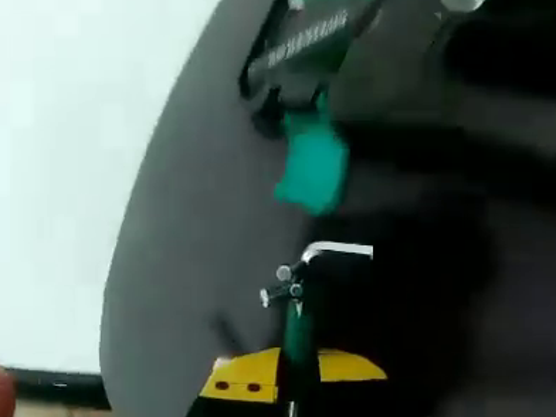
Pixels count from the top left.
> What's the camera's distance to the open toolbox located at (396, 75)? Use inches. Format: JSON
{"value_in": 3.8}
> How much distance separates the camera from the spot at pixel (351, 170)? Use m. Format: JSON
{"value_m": 0.140}
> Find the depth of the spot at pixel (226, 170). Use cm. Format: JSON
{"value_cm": 22.0}
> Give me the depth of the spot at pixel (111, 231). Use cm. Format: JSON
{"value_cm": 40.9}
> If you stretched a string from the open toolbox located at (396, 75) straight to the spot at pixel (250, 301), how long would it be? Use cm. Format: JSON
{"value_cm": 13.6}
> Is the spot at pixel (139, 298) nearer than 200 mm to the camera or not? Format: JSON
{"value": false}
